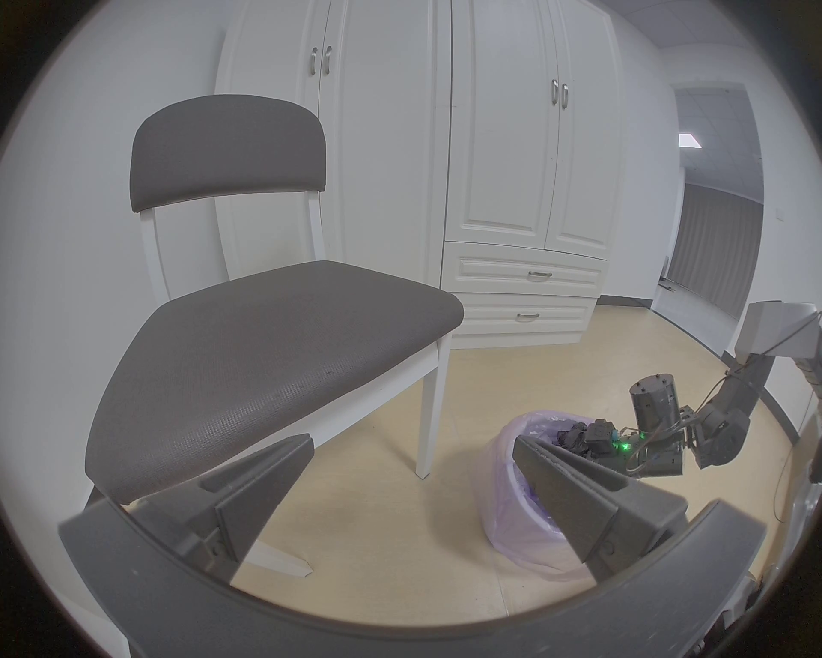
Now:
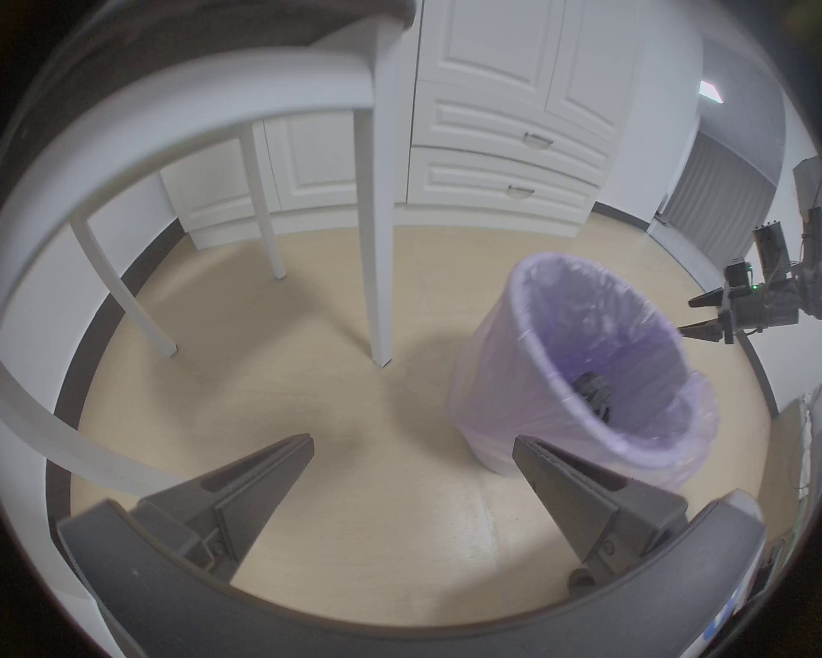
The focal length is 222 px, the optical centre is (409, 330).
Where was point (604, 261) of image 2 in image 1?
[606, 361]
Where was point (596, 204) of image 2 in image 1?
[599, 299]
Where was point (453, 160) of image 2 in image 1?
[472, 300]
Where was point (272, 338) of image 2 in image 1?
[334, 450]
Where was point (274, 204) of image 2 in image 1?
hidden
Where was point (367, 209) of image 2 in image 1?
[428, 403]
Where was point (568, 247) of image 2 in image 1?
[572, 355]
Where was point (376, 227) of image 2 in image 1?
[432, 411]
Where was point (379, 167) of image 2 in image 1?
[437, 387]
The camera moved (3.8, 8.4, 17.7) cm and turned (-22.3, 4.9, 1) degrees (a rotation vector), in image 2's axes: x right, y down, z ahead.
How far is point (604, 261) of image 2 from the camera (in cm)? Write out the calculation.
In image 1: (606, 361)
Lens distortion: too large to triangulate
Estimated depth ≈ 74.6 cm
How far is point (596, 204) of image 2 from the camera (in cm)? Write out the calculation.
In image 1: (599, 299)
Lens distortion: too large to triangulate
Estimated depth ≈ 121.3 cm
